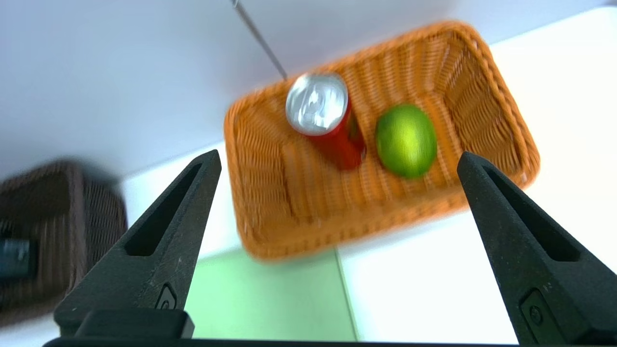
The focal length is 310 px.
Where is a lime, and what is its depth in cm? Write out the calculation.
Pixel: (405, 140)
Edges: (402, 104), (411, 179)
Apparent size = √((411 − 402)² + (179 − 104)²) = 76 px
True size ≈ 8.0 cm
Distance = focal length × true size / apparent size = 310 × 8.0 / 76 = 32.6 cm
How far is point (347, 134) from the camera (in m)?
0.293
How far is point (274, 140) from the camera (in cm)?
42.6
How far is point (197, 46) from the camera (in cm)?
29.8
